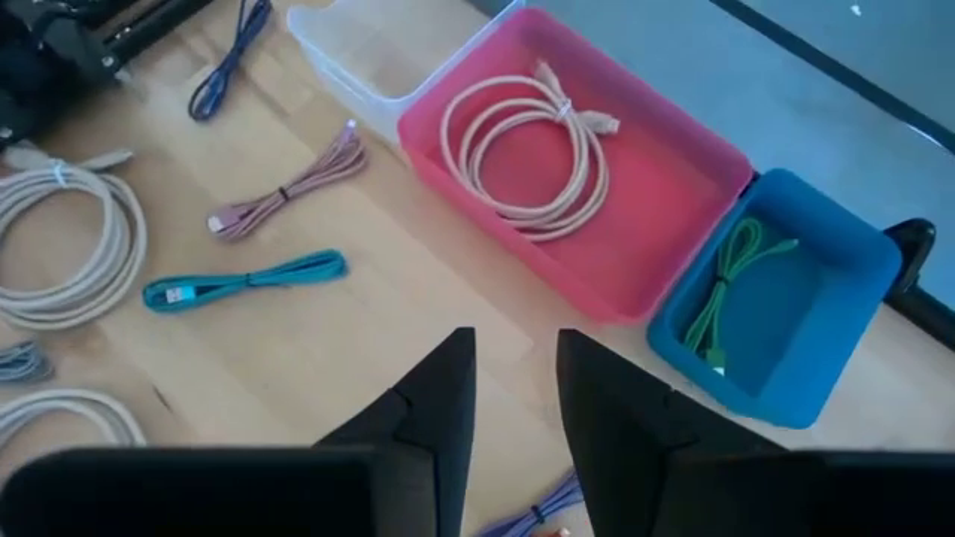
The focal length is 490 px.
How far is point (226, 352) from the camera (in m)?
0.405
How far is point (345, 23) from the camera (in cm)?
50.9
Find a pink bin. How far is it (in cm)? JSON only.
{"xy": [702, 157], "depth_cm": 44.0}
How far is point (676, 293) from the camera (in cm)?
38.0
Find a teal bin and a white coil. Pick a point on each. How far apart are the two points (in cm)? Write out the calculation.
Teal bin: pixel (864, 245), depth ≈ 40.7 cm
White coil: pixel (525, 134), depth ≈ 47.7 cm
Offset in the image plane ≈ 30.2 cm
Depth offset = 47.7 − 40.7 = 7.0 cm
Total distance = √(offset in the image plane² + depth offset²) = √(30.2² + 7.0²) = 31.0 cm
